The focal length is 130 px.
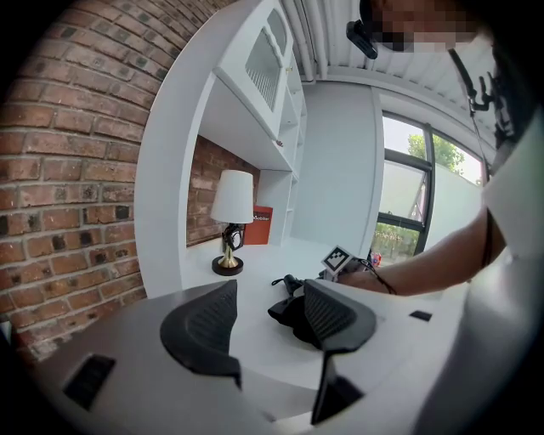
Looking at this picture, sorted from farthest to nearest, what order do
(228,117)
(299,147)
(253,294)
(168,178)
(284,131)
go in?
(299,147) > (284,131) > (253,294) > (228,117) > (168,178)

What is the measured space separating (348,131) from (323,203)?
2.906 ft

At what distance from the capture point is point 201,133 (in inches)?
15.62

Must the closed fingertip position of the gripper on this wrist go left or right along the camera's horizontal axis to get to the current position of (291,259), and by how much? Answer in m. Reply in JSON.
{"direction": "right", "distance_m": 0.102}

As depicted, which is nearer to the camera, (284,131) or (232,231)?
(232,231)

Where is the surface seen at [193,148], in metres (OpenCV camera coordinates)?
(-0.116, -0.101, 0.161)

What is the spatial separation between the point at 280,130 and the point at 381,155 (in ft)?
3.863

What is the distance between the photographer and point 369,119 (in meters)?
1.062

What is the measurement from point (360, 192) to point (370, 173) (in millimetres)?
235

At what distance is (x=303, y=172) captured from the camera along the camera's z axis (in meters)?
1.352

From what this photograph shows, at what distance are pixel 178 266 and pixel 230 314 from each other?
0.492 ft

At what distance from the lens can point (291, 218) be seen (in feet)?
3.728

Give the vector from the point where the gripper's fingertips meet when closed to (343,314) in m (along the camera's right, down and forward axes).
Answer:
(0.030, -0.001, -0.058)

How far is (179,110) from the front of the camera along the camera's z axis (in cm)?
15.1

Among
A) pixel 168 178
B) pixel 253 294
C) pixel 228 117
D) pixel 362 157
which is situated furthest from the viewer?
pixel 362 157

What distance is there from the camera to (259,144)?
0.469 meters

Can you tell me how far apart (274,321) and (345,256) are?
0.812ft

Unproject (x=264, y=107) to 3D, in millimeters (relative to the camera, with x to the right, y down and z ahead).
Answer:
(-18, -297, 290)

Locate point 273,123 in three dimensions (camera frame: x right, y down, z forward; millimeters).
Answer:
(6, -292, 354)

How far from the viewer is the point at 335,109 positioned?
1.173 meters

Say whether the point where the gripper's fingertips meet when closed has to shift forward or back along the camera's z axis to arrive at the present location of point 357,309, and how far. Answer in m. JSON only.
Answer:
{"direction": "back", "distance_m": 0.063}

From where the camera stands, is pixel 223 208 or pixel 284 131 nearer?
pixel 223 208

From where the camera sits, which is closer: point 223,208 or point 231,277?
point 223,208

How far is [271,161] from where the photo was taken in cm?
66.7

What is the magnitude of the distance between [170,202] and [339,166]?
4.831ft

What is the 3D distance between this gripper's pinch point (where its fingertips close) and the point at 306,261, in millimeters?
650

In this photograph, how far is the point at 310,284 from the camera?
0.285 ft
